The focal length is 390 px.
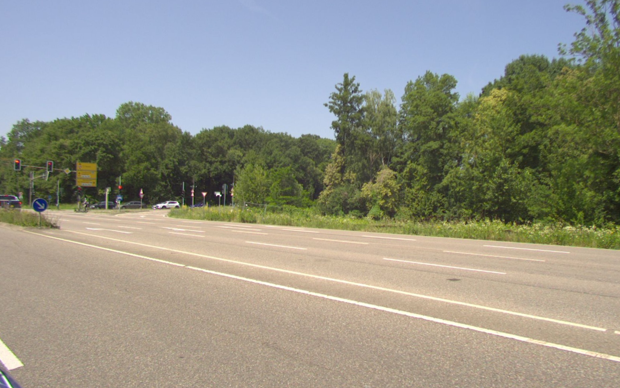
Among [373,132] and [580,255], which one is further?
[373,132]

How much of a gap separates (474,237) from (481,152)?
27.3 m

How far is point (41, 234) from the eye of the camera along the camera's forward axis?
16667 mm

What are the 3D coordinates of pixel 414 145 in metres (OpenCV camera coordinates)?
(17.32, -7.84, 64.24)

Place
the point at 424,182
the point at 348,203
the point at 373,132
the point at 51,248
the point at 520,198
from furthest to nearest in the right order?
1. the point at 373,132
2. the point at 348,203
3. the point at 424,182
4. the point at 520,198
5. the point at 51,248

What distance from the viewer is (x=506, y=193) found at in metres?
43.6

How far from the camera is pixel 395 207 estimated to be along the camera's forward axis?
174ft

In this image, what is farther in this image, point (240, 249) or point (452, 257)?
point (240, 249)

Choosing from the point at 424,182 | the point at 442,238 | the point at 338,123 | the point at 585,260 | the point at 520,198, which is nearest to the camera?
the point at 585,260

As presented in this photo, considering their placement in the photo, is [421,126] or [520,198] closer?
[520,198]

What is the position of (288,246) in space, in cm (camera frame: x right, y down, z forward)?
(-73, 177, 1365)

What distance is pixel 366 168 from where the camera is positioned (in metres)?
70.0

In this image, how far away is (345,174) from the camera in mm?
60975

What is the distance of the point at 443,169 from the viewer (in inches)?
1946

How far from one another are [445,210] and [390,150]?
72.4ft

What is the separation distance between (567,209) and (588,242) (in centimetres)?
1051

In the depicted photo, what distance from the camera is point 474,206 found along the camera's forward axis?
148 ft

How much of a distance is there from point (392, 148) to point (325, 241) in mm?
53691

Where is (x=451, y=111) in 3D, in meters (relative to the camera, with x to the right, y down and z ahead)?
(18.93, -10.69, 51.81)

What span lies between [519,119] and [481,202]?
438 inches

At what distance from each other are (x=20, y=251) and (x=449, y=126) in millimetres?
49887

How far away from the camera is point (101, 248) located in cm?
1185

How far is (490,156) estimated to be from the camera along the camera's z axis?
42.5 meters
